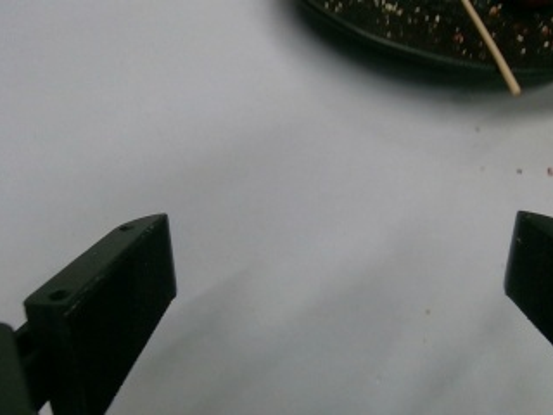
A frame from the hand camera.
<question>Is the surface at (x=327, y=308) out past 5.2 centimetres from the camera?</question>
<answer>Yes</answer>
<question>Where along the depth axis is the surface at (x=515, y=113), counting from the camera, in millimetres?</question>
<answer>That's 174 millimetres.</answer>
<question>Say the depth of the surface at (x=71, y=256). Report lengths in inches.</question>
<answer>Roughly 5.0 inches.</answer>
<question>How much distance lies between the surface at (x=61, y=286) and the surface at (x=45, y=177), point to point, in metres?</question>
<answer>It comes to 0.101 metres.</answer>
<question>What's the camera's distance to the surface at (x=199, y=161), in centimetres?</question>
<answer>Maybe 15.2 centimetres.</answer>
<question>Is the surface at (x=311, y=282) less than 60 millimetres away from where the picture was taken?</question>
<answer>No</answer>
